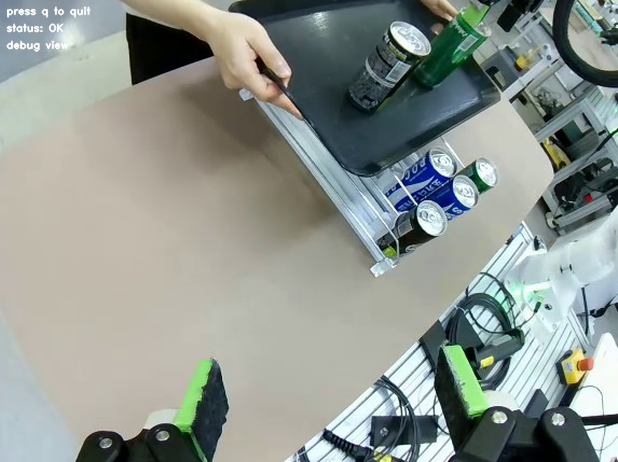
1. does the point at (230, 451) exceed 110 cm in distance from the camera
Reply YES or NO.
NO
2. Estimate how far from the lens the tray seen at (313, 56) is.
approximately 51.3 cm
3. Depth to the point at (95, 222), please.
approximately 47.8 cm
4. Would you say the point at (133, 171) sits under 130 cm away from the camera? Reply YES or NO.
YES
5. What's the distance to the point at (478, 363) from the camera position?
approximately 74.2 cm
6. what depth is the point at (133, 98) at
approximately 55.7 cm
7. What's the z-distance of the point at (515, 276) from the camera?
approximately 92.4 cm
